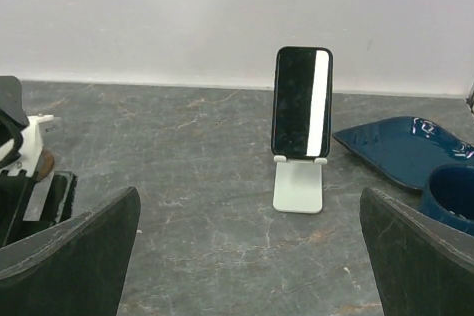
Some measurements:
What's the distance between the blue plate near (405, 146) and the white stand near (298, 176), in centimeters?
17 centimeters
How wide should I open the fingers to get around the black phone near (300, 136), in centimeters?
7 centimeters
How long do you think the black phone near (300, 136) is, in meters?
0.15 meters
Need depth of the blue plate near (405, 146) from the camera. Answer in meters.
0.59 meters
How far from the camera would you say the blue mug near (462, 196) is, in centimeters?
48 centimeters
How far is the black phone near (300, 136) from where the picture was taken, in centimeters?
50 centimeters
